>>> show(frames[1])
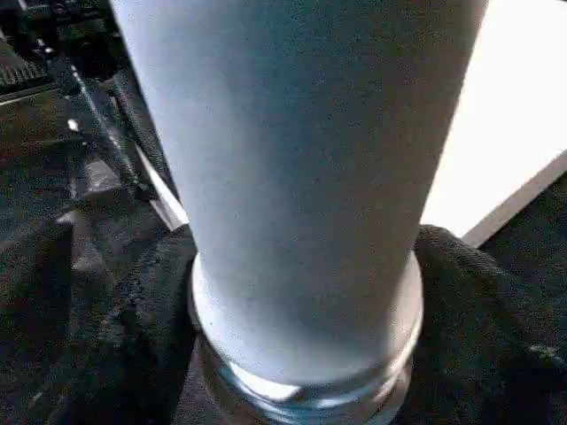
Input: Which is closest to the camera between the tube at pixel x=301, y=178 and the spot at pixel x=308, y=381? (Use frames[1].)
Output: tube at pixel x=301, y=178
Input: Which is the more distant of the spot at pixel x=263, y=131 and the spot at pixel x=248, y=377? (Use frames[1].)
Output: spot at pixel x=248, y=377
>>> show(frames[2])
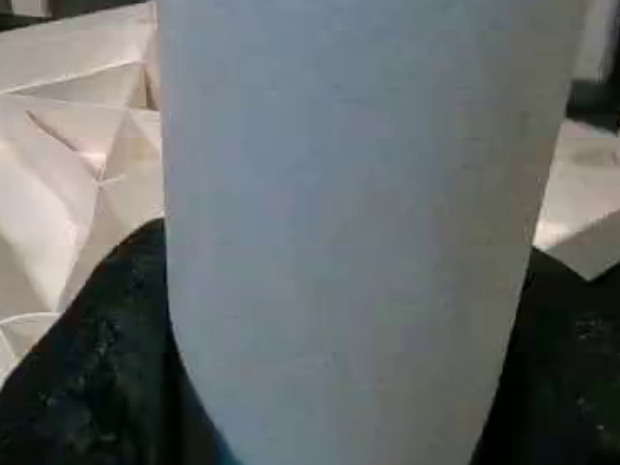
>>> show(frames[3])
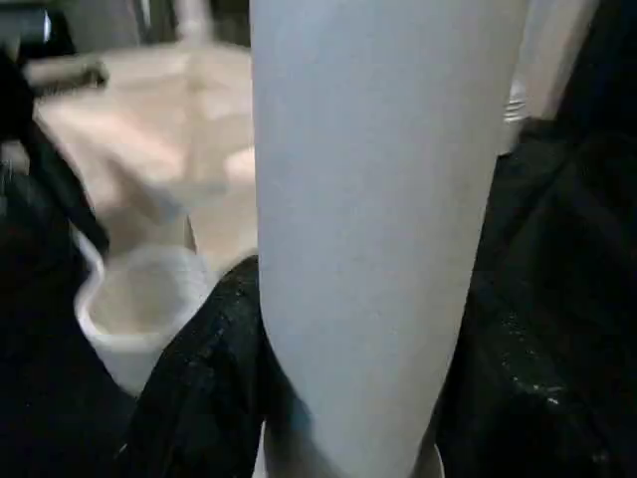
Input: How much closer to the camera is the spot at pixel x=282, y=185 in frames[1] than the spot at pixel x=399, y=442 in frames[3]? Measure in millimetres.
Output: 26
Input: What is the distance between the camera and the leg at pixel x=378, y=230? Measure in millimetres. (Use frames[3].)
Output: 51
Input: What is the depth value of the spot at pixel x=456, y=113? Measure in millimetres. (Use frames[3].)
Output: 47
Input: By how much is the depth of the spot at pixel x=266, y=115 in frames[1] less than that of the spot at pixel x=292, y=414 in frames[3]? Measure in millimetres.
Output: 32
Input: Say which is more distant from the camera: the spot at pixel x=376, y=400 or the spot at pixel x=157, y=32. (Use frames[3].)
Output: spot at pixel x=157, y=32
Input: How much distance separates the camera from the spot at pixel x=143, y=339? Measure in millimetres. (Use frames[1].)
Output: 61
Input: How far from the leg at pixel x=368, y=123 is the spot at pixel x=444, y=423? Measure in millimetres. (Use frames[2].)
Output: 34
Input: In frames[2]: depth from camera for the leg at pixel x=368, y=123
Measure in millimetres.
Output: 52
